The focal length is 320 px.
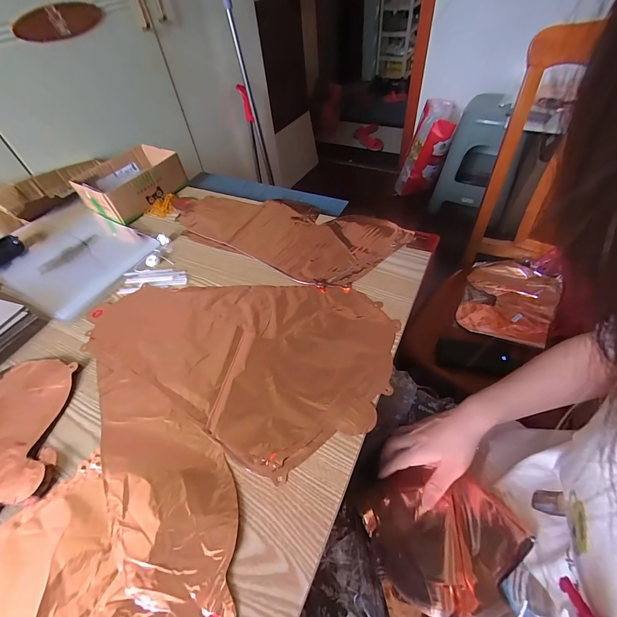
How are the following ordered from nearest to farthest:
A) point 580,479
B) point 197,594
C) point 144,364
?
point 580,479
point 197,594
point 144,364

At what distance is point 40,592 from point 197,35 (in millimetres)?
1276

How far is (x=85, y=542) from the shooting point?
30.1 centimetres

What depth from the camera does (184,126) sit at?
1.047m

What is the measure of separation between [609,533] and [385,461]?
24.5 centimetres

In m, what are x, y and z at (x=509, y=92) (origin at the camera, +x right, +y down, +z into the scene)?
(1.294, -1.389, 2.035)

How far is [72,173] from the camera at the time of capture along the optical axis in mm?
717

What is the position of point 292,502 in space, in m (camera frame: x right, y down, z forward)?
(-0.015, 0.191, 0.311)

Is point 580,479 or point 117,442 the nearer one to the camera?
point 580,479

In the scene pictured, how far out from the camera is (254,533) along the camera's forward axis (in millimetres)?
297

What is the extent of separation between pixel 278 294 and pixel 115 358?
245 millimetres

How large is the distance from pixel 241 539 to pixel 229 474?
2.34 inches

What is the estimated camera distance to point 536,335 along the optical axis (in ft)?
2.585

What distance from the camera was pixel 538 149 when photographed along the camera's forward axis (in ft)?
5.596

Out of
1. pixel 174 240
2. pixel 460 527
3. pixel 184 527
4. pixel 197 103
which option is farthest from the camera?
pixel 197 103

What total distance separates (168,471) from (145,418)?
7.7cm

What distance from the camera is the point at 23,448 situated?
363mm

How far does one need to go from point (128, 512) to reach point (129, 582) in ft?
0.183

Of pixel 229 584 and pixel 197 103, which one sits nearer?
pixel 229 584

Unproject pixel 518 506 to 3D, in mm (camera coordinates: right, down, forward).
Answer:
(214, 202, 322)

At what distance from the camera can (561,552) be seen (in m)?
0.271

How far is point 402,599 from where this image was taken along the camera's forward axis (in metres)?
0.359

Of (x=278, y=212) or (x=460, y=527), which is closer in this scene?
(x=460, y=527)
